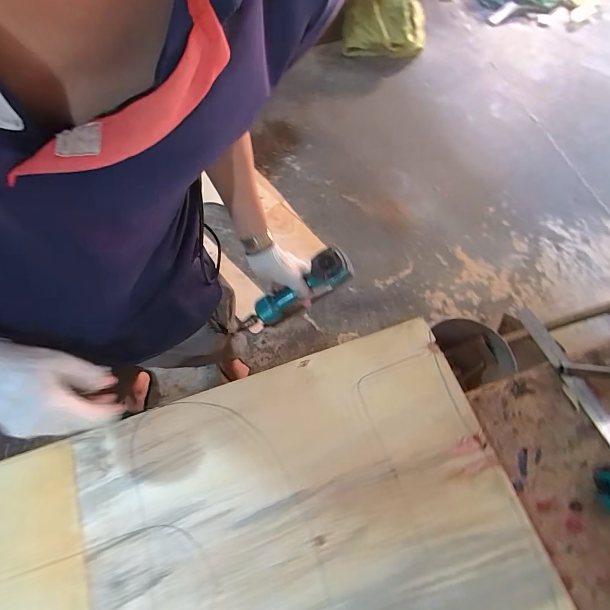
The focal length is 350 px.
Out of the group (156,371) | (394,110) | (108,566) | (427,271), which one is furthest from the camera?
(394,110)

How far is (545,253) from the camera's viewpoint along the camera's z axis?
151.2 centimetres

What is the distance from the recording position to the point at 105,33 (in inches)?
6.18

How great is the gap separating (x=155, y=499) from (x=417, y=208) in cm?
152.3

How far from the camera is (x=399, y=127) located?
5.857 ft

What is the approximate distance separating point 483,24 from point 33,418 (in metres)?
2.450

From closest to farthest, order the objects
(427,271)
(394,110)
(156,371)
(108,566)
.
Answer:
(108,566), (156,371), (427,271), (394,110)

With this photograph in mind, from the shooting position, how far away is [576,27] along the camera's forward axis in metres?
1.969

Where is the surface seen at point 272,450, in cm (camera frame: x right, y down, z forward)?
(-4.9, 20.9, 50.3)

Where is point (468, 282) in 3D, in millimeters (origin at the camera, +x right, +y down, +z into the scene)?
(617, -88, 1390)

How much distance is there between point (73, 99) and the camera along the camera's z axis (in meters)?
0.180

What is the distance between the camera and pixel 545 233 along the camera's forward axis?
59.73 inches

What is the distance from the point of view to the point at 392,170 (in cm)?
170.7

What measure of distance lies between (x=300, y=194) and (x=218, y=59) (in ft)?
4.600

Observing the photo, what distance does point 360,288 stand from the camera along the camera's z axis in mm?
1390

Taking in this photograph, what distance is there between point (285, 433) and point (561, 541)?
0.390 meters

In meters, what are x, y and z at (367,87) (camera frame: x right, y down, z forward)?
(0.292, -1.053, 1.699)

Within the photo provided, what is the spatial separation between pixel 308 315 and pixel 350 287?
0.669 ft

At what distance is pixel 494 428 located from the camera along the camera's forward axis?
0.549 metres

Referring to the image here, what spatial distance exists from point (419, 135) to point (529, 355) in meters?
1.182

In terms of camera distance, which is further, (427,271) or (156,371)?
(427,271)

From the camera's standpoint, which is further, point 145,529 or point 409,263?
point 409,263

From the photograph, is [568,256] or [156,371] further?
[568,256]
